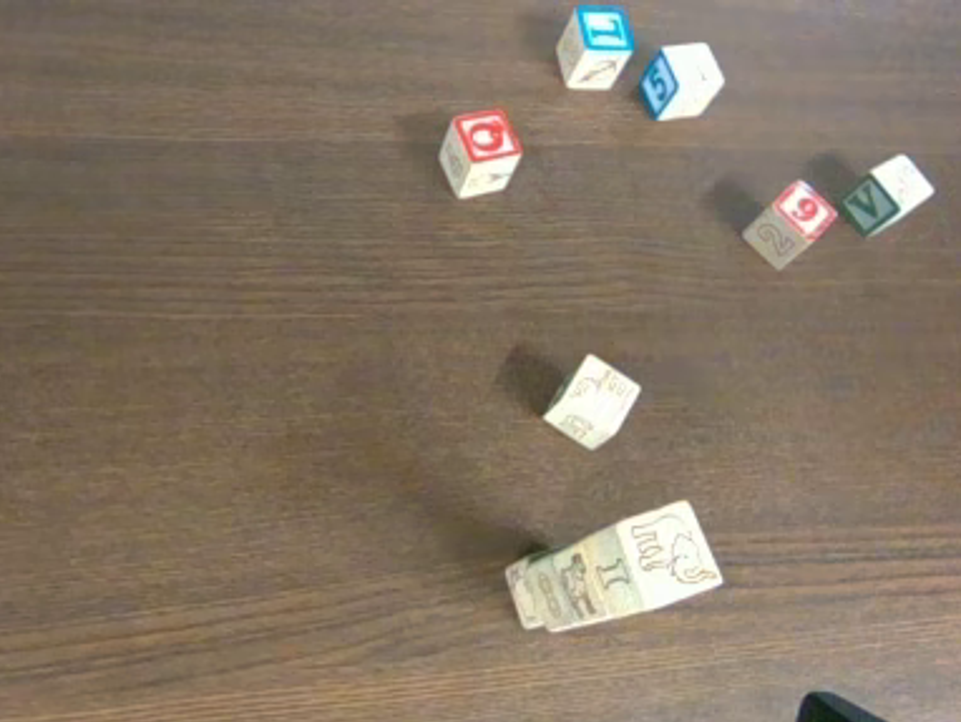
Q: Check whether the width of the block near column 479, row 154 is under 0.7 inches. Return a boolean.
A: false
